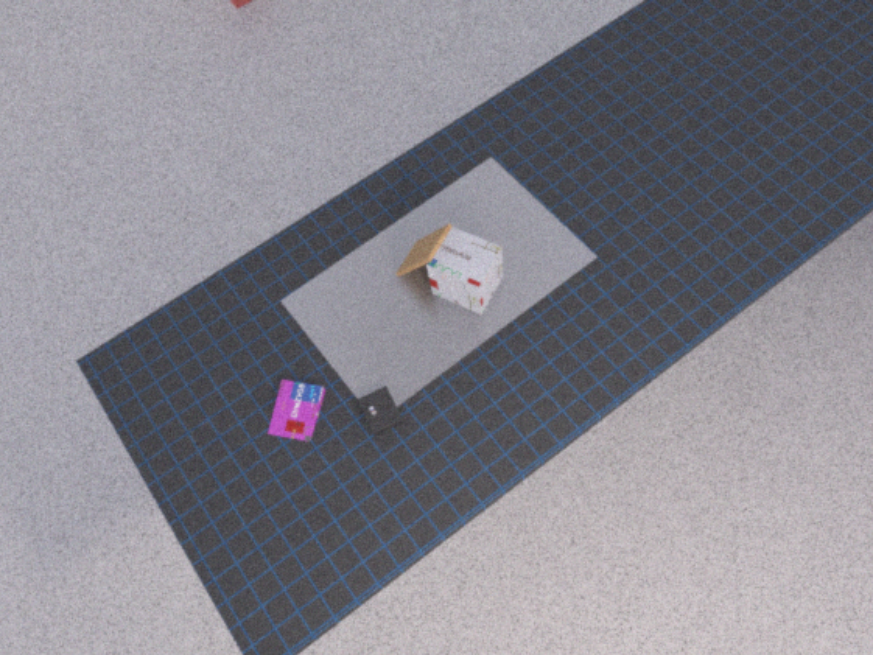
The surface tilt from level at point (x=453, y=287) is 90°.
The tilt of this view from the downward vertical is 28°.
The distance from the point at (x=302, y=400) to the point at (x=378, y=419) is 12.6 cm.
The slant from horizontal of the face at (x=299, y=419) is 9°.
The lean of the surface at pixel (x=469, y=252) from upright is 90°.
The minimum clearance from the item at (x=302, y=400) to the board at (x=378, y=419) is 5.8 cm.
